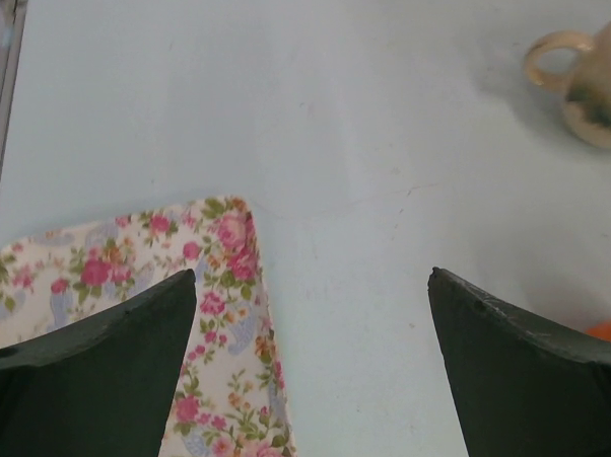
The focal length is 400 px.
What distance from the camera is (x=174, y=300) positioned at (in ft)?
0.420

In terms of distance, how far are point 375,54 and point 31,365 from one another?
16.22 inches

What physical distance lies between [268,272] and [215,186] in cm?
9.4

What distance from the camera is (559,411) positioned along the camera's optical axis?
2.69 inches

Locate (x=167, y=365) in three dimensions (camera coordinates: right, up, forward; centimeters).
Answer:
(-4.2, -4.2, 12.3)

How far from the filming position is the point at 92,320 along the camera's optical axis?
0.328 feet

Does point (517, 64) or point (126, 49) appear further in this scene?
point (126, 49)

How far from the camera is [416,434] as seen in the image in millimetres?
267

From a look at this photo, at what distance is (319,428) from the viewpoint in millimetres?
273

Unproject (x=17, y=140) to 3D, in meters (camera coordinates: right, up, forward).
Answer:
(-0.278, 0.085, 0.389)

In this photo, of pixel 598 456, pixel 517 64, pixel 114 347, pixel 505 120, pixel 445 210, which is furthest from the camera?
pixel 517 64

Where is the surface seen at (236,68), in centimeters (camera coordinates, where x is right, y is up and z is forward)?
(-7.0, 16.4, 40.9)

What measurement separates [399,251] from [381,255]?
1.5 cm

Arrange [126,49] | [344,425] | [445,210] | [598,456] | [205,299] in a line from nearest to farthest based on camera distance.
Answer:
[598,456] < [344,425] < [205,299] < [445,210] < [126,49]

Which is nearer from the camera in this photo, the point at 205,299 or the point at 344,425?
the point at 344,425

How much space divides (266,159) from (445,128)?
0.168m

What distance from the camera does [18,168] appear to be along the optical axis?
0.376 m

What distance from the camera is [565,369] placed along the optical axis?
0.067 meters

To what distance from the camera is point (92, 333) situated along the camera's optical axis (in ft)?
0.297

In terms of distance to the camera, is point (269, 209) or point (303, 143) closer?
point (269, 209)

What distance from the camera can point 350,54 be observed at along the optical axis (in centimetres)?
40.9

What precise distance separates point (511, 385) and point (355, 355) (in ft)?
0.701

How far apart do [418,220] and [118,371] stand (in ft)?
0.912
